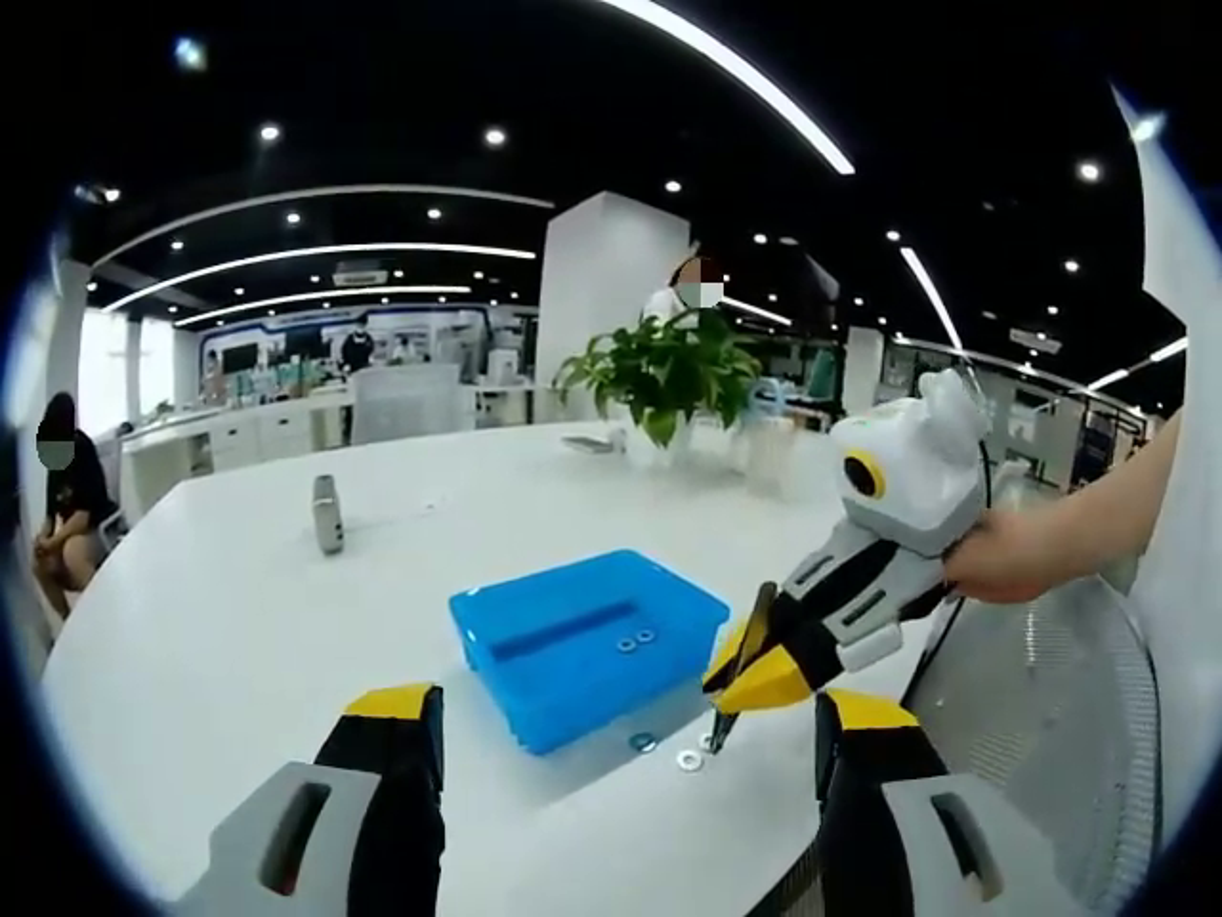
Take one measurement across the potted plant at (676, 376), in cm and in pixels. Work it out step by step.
Actual span ≈ 31.6 cm
Endpoints: (596, 404), (746, 352)
Span in pixels = √((746 - 596)² + (404 - 352)²) = 159 px
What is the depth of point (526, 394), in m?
3.603
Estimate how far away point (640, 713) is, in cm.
24.2
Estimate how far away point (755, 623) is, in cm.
20.3
